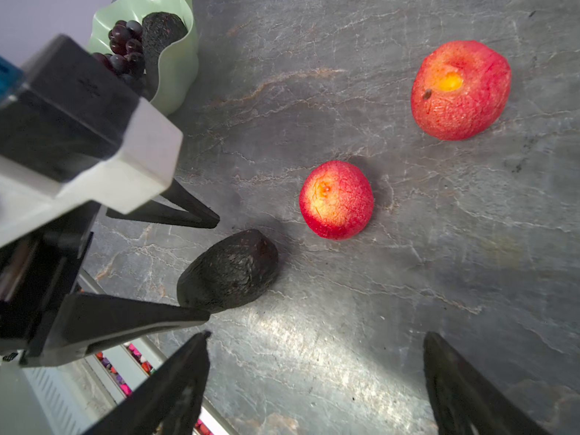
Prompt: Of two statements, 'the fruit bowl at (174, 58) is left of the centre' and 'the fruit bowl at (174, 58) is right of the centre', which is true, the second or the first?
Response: The first.

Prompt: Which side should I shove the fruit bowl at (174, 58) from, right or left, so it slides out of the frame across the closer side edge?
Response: Right.

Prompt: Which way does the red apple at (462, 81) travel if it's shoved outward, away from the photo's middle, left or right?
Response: Right.

